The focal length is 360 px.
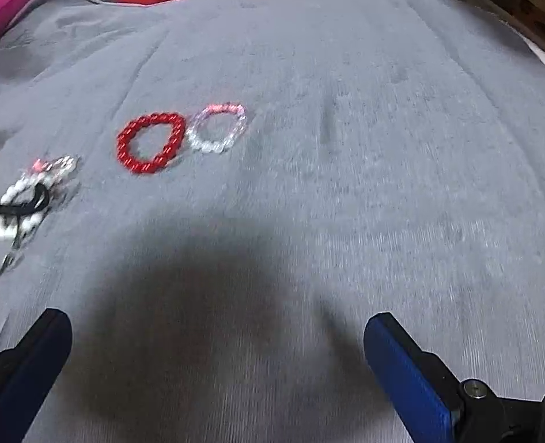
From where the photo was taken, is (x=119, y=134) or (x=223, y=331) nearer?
(x=223, y=331)

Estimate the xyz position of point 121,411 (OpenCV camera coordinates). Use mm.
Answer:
(-67, 91, 139)

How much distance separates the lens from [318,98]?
0.264 m

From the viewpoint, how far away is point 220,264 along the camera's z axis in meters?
0.185

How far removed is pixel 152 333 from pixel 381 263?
4.78 inches

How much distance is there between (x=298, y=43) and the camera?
0.326 meters

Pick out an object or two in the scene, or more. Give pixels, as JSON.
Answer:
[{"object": "red bead bracelet", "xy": [150, 143]}]

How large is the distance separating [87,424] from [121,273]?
3.42 inches

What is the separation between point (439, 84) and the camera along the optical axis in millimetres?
264

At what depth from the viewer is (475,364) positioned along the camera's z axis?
5.46 inches

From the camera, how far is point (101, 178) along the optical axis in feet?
0.768

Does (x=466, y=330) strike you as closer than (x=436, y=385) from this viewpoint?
No

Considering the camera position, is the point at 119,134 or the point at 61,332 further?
the point at 119,134

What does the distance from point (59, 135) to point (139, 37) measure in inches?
8.28

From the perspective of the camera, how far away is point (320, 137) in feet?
0.779

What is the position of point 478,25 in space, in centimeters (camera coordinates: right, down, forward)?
(27.4, -23.9, 34.3)

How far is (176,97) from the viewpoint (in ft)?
0.945

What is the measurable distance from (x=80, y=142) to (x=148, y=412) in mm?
233
